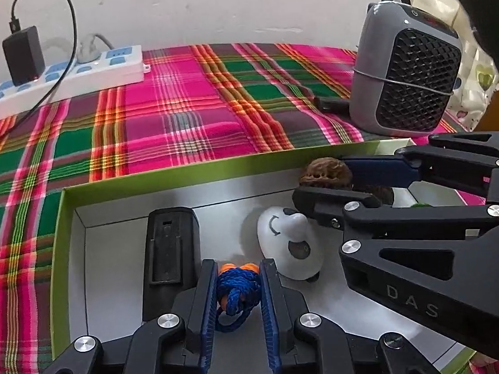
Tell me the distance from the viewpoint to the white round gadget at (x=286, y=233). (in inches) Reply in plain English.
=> The white round gadget at (x=286, y=233) is at a depth of 5.2 inches.
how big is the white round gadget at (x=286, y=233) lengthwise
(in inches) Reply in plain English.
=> The true length of the white round gadget at (x=286, y=233), not its pixel size, is 1.7 inches.
